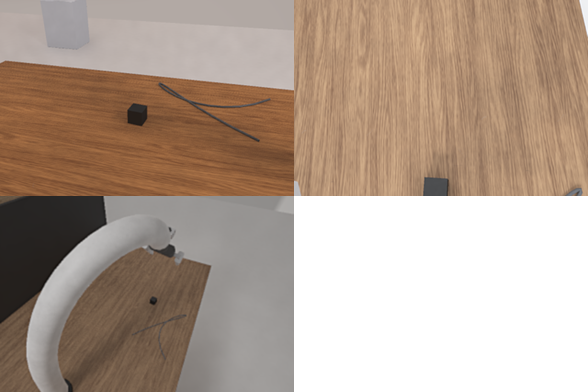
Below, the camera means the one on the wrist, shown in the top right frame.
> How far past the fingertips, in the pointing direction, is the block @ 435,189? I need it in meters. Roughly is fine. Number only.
0.21
